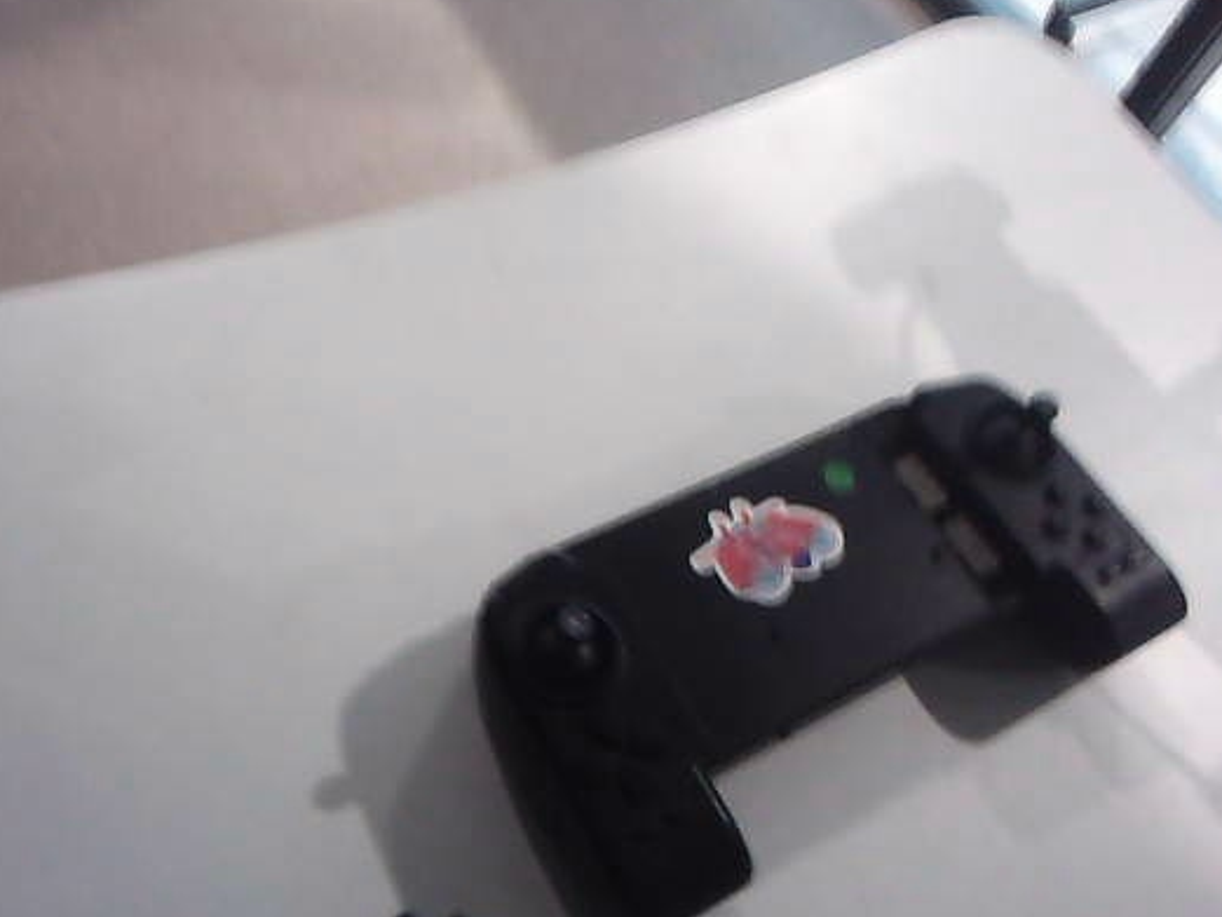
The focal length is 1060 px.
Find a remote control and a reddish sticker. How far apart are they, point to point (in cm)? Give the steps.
Remote control: pixel (657, 646), depth ≈ 31.4 cm
Reddish sticker: pixel (768, 545), depth ≈ 33.7 cm
Gap across the image ≈ 4.8 cm
Depth gap = 33.7 − 31.4 = 2.3 cm
Distance = √(gap across the image² + depth gap²) = √(4.8² + 2.3²) = 5.3 cm
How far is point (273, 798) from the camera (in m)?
0.306
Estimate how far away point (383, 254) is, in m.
0.404
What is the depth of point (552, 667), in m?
0.295
